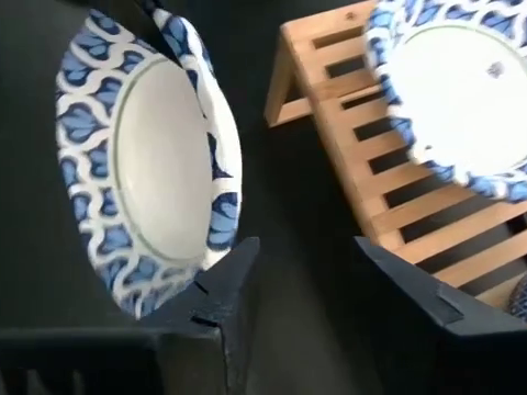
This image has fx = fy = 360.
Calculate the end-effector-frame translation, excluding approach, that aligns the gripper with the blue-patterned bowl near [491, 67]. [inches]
Right by 6 inches, up by 2 inches.

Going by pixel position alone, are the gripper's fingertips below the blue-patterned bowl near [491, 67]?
Yes.

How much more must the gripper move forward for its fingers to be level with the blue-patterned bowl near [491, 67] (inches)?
Approx. 8 inches.

